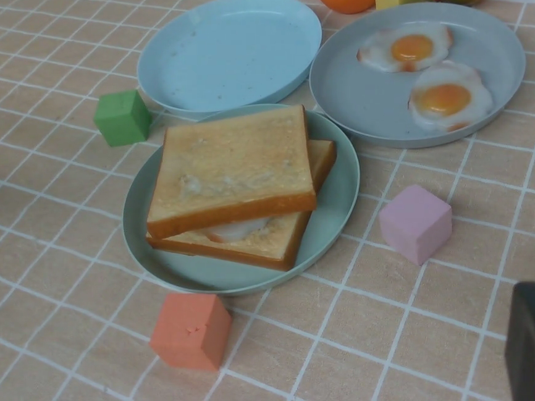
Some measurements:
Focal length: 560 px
The toast @ (234, 177) is approximately 4.5 inches in width.
The direct distance between the plate @ (361, 96) and the toast @ (234, 177) works out to 6.2 inches.
The picture puts the toast @ (234, 177) at a depth of 15.9 inches.
